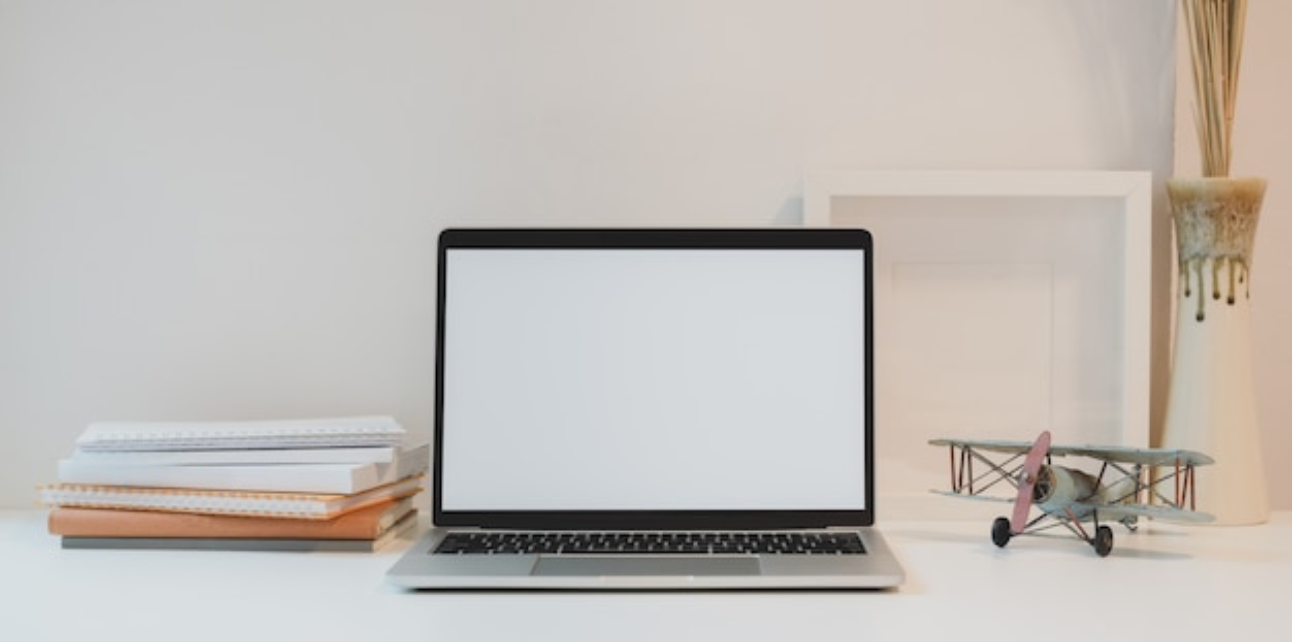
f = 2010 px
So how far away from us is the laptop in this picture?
about 1.39 meters

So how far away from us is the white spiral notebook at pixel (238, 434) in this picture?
about 1.37 meters

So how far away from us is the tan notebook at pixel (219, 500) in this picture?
about 1.35 meters

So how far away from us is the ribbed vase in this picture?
about 1.44 meters

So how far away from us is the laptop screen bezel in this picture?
about 1.40 meters

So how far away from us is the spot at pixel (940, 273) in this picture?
about 1.50 meters

